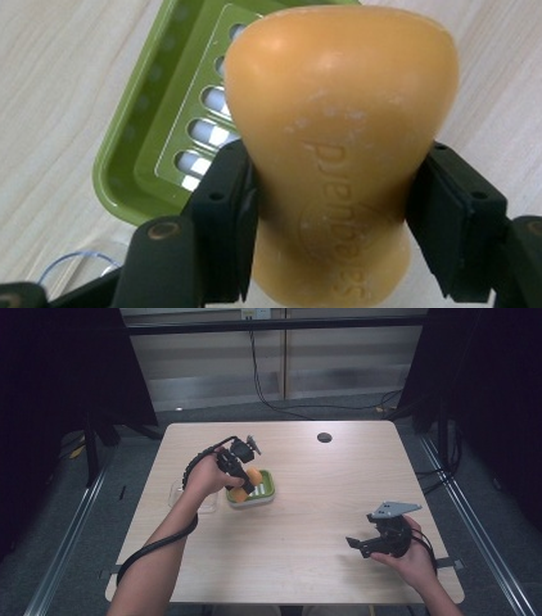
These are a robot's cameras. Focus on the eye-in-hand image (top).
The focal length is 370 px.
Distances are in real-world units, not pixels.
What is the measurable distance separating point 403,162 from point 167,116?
13.3cm

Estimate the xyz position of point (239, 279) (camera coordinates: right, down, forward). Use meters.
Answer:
(-0.006, 0.025, 0.075)

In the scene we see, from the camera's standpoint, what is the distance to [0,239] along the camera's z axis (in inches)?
7.97

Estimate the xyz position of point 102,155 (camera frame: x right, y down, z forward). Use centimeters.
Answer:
(-7.1, 0.1, 16.1)

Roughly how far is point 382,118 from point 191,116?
133 mm

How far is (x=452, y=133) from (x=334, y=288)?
0.438 feet

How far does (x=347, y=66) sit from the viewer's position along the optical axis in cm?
6.7

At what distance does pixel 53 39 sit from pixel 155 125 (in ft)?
0.25

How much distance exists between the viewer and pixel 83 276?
0.20m

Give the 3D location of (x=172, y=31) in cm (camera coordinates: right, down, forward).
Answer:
(-4.4, -5.5, 16.6)

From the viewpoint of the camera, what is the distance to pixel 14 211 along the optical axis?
0.661ft

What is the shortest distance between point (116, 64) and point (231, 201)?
0.15 meters

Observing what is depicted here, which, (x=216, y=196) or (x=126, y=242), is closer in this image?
(x=216, y=196)

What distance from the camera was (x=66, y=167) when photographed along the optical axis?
20.0 centimetres

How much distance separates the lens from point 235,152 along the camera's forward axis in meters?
0.09

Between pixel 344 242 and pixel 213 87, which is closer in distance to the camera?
pixel 344 242

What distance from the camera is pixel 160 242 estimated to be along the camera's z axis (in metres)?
0.07

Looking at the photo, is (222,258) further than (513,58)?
No

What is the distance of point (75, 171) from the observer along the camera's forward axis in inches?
7.85

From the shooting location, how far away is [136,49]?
19.6cm

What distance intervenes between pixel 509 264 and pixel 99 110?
193 mm
